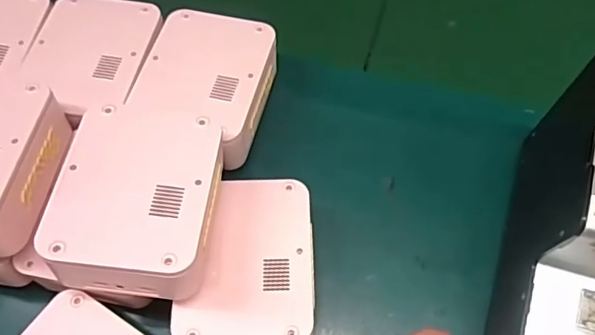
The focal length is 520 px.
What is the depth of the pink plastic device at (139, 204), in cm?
35.4
